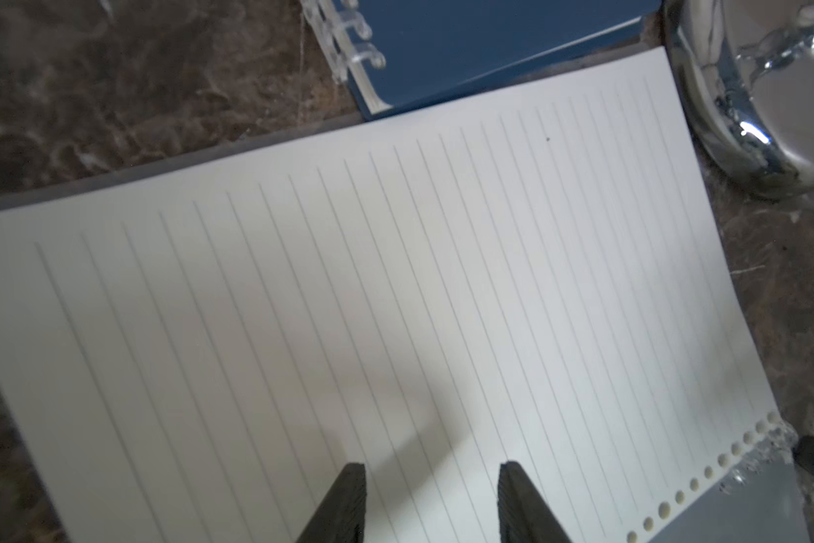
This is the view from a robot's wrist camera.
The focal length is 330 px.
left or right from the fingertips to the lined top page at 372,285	left
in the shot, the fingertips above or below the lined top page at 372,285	below
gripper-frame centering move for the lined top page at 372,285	left by 2.0cm, up by 4.0cm
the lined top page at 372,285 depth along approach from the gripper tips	3.9cm
